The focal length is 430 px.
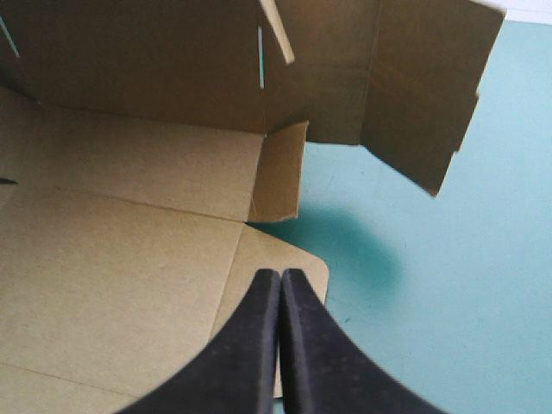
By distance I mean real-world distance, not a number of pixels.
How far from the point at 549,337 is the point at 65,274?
0.402m

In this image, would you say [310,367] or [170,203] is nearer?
[310,367]

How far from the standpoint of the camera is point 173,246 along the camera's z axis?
366 mm

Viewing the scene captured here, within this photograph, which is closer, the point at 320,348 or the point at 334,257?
the point at 320,348

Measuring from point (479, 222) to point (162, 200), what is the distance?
297 mm

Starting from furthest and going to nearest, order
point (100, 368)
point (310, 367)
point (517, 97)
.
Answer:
point (517, 97) → point (100, 368) → point (310, 367)

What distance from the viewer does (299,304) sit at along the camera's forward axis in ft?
0.315

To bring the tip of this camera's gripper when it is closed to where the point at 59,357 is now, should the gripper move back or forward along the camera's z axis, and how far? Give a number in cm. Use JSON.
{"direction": "forward", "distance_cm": 19.8}

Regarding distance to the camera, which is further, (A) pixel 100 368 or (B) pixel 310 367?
(A) pixel 100 368

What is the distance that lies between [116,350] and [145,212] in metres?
0.115

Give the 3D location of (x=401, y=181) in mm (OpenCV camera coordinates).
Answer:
(129, -5, 437)

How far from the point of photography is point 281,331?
0.331 feet

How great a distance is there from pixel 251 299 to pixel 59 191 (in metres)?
0.348

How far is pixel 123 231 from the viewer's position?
372 millimetres

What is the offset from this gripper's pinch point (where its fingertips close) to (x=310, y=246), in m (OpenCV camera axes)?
(0.033, 0.025, 0.286)

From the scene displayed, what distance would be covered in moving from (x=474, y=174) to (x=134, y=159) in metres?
0.335

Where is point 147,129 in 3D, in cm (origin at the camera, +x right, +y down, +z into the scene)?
(-12.3, -5.5, 41.2)

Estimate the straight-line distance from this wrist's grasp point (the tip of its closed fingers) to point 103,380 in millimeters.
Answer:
250

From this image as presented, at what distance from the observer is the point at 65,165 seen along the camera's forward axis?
0.401m

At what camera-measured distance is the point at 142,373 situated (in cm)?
31.3

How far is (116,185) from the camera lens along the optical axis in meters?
0.391

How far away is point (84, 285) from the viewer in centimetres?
34.8

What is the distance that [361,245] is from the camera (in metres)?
0.406

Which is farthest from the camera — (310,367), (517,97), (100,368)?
(517,97)

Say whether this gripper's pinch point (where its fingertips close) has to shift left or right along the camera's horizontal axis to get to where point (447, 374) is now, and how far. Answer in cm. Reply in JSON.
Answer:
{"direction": "right", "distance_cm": 13.9}

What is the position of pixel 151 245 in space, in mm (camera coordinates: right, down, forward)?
(-106, 50, 366)
